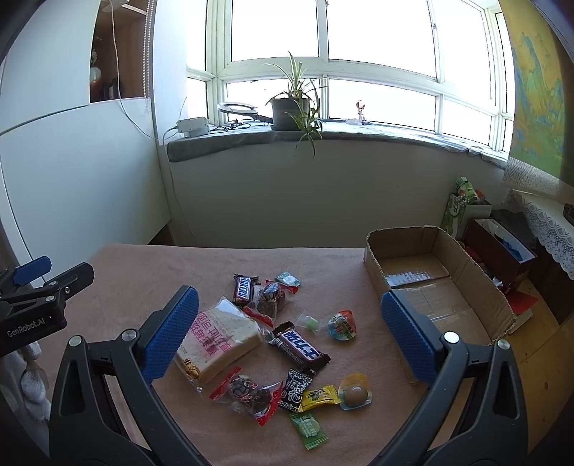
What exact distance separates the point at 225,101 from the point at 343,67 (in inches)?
32.38

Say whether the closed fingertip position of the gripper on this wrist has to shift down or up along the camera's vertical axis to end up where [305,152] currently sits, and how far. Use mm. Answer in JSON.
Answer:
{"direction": "up", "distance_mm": 286}

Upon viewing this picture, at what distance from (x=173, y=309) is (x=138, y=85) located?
89.1cm

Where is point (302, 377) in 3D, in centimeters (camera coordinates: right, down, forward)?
(1.7, 17.0, 20.7)

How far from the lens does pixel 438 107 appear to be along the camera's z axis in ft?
3.901

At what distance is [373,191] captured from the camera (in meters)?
0.770

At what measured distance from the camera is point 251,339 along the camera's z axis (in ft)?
0.786

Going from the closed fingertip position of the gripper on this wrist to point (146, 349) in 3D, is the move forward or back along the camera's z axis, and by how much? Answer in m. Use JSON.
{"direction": "back", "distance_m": 0.070}

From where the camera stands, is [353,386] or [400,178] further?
[400,178]

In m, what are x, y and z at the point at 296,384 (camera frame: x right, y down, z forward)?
(0.009, 0.170, 0.193)

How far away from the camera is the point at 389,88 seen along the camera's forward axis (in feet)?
3.897

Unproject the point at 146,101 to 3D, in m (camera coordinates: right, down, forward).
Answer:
(-0.522, -0.459, 0.595)

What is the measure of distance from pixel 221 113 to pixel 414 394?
156.1cm

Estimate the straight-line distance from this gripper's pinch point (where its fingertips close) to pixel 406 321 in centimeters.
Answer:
7.1

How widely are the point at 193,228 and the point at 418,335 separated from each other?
92.3 cm

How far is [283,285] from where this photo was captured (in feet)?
1.055

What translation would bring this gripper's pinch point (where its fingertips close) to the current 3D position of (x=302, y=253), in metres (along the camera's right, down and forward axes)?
(0.027, 0.016, 0.296)

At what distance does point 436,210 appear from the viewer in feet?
2.604

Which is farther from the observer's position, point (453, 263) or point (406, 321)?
point (453, 263)

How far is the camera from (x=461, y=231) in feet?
2.293

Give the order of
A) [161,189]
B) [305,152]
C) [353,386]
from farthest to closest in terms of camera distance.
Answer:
[161,189] > [305,152] > [353,386]

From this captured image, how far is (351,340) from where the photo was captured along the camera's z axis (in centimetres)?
25.4

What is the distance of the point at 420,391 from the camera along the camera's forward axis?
0.557ft

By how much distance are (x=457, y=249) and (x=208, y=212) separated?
32.17 inches

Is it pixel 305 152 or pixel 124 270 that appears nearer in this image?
pixel 124 270

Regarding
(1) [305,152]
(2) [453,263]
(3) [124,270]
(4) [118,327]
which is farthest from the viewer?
(1) [305,152]

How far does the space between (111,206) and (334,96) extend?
4.480 feet
